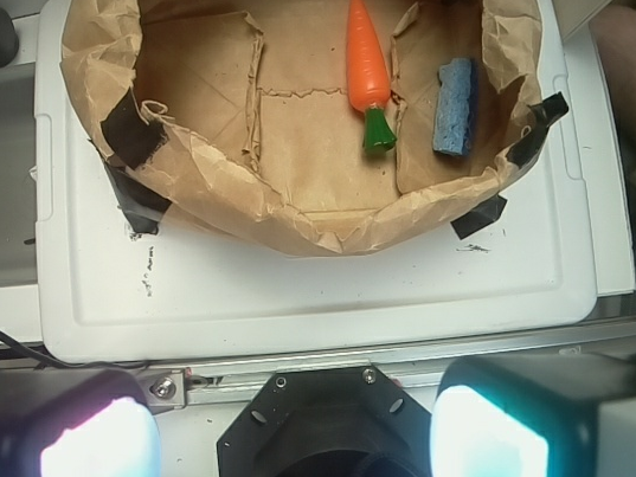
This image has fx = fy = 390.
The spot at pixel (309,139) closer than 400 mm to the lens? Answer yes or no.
Yes
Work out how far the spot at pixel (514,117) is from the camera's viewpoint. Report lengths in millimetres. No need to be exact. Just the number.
184
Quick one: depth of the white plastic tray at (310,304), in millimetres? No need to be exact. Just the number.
280
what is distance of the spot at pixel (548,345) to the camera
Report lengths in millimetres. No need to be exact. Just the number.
290
